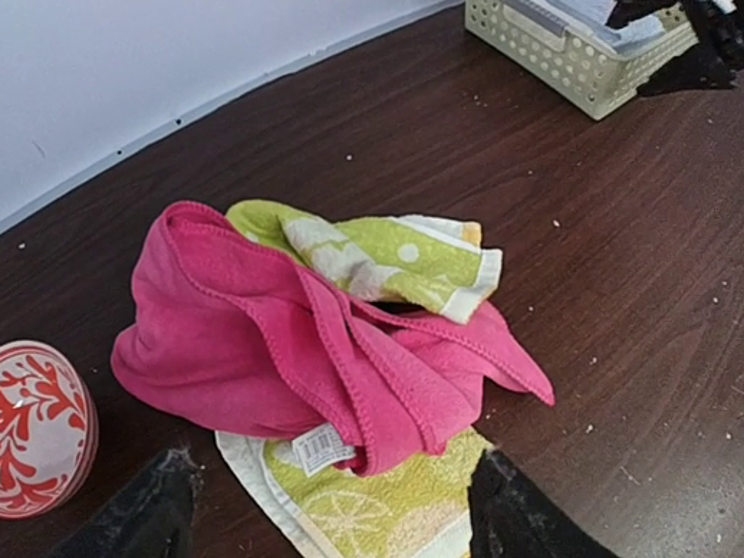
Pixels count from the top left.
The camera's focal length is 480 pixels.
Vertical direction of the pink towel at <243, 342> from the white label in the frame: up
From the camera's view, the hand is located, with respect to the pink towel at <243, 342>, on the right.
